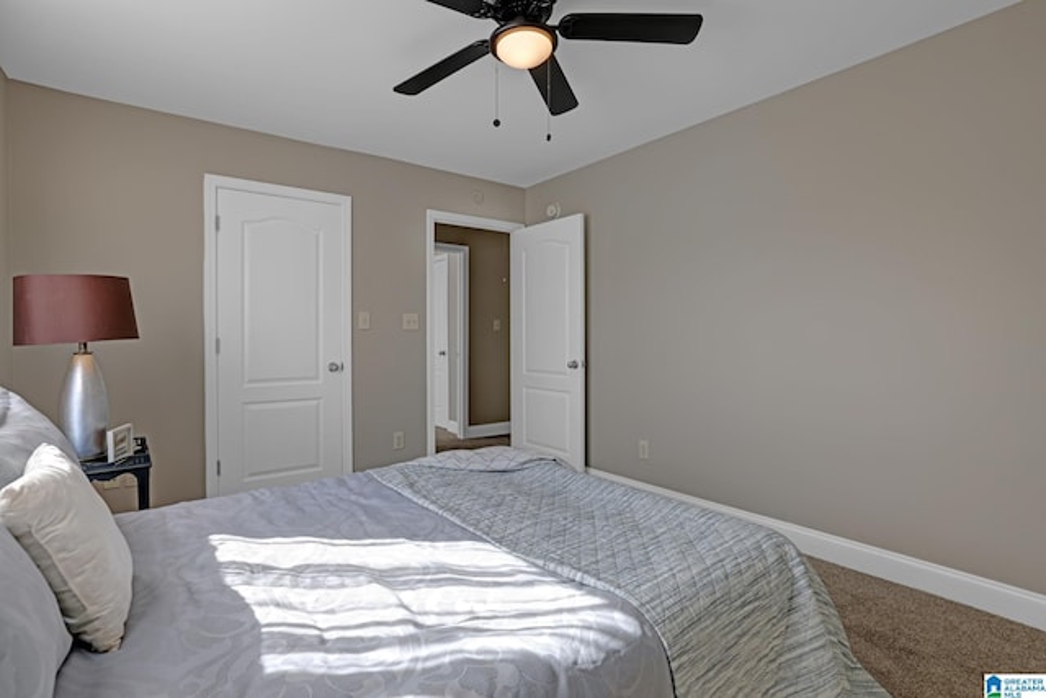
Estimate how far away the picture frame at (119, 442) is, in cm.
235.2
